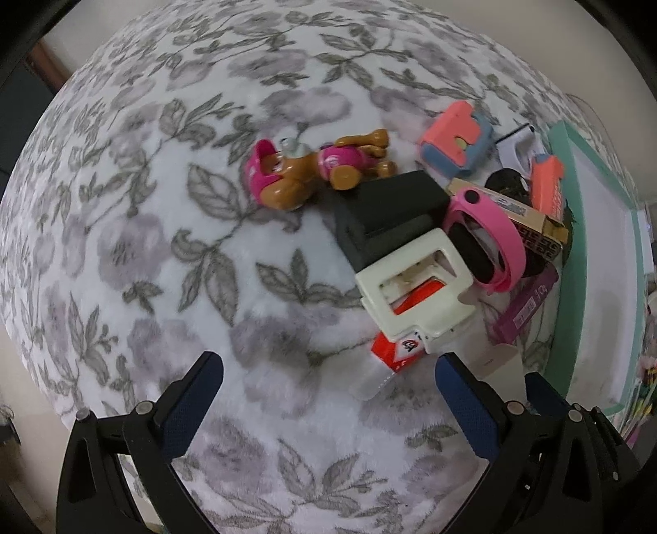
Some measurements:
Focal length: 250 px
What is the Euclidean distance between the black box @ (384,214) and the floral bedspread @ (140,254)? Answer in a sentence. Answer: Between the black box @ (384,214) and the floral bedspread @ (140,254), the distance is 16.6 cm.
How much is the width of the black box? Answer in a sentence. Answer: The black box measures 3.7 cm across.
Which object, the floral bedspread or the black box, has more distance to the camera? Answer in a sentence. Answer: Comparing how far the floral bedspread and the black box are from the camera, the farther is the floral bedspread.
